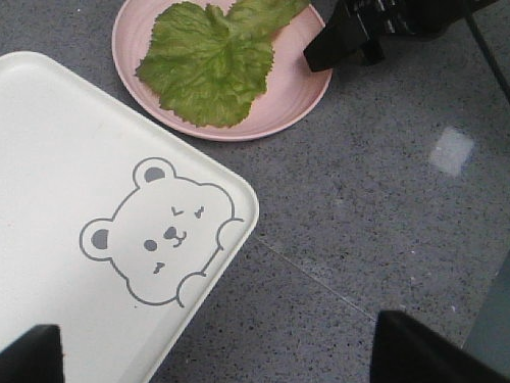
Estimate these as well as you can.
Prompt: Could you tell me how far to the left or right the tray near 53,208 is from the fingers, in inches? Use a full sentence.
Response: The side offset from the fingertips to the tray near 53,208 works out to 4.8 inches to the left.

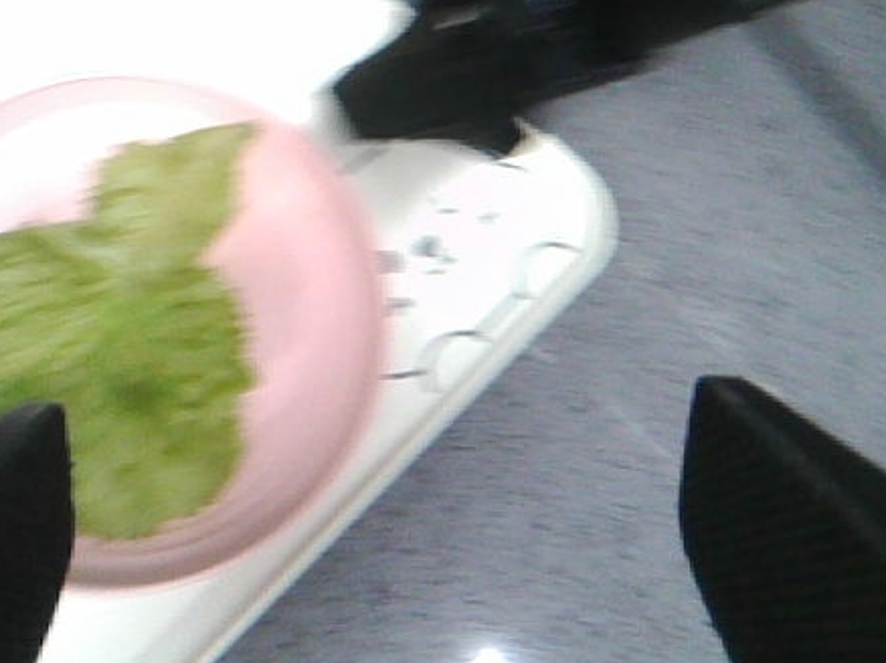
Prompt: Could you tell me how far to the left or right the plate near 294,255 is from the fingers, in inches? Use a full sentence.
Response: The side offset from the fingertips to the plate near 294,255 works out to 1.0 inches to the left.

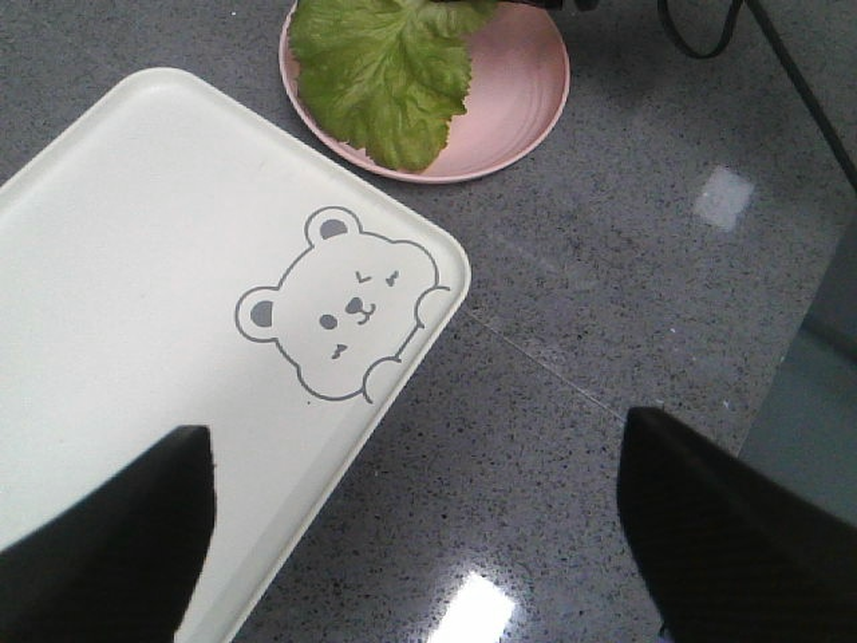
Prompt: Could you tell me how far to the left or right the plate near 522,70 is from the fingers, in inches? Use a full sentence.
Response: The side offset from the fingertips to the plate near 522,70 works out to 3.4 inches to the right.

